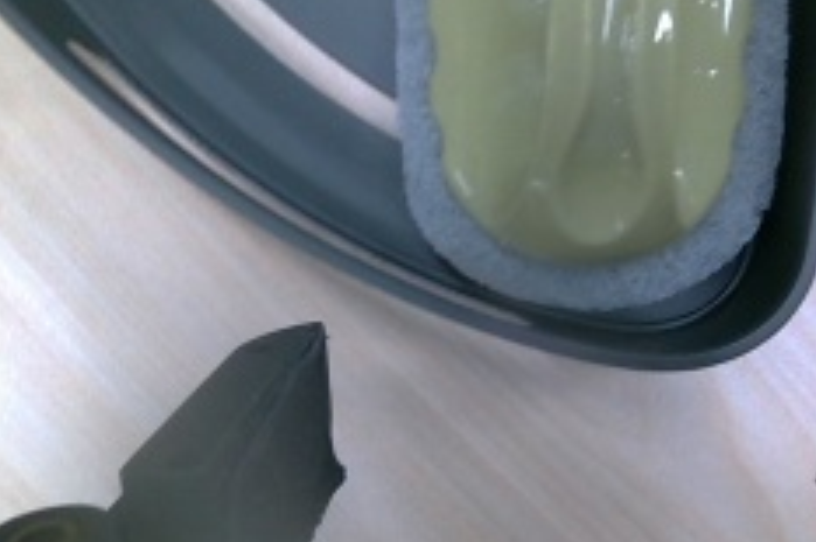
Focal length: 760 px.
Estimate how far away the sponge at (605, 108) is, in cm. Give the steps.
Actual size ~ 7.9 cm
Opposite edges: (400, 108), (782, 108)
Apparent size = 782 - 400 = 382 px
Distance = focal length * actual size / apparent size = 760 * 7.9 / 382 = 15.7 cm
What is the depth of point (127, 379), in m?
0.19
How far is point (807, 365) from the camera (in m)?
0.19
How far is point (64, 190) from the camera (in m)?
0.18
